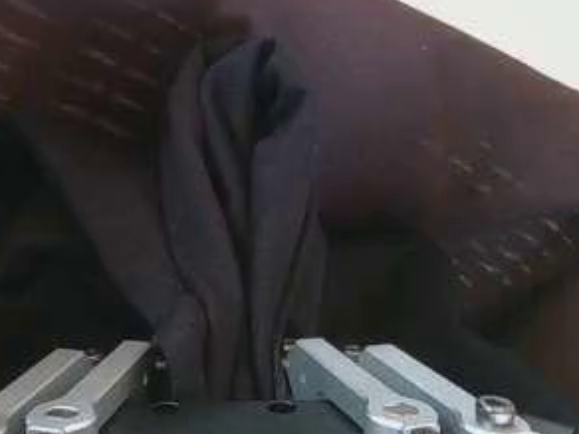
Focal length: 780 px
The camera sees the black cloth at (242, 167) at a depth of 20 centimetres.
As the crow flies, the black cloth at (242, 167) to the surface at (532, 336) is 22 centimetres.
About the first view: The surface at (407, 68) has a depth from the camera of 26 centimetres.
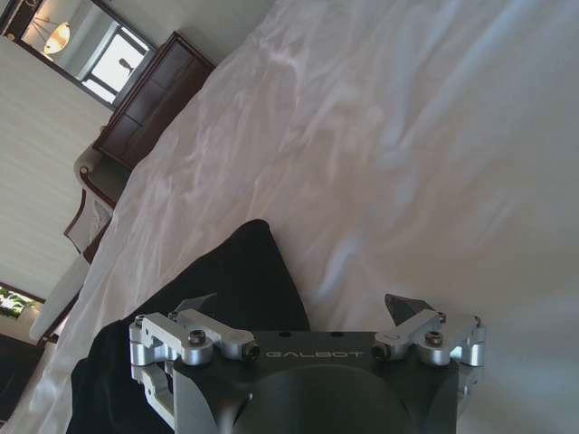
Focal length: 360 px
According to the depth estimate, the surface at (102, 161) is 297 centimetres from the camera.
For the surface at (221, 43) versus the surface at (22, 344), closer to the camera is the surface at (221, 43).
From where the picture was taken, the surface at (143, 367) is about 15 centimetres away.
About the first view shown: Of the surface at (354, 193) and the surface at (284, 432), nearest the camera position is the surface at (284, 432).
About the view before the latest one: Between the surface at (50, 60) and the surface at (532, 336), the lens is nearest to the surface at (50, 60).
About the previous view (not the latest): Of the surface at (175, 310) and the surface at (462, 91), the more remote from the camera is the surface at (462, 91).
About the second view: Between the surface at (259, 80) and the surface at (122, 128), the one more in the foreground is the surface at (259, 80).
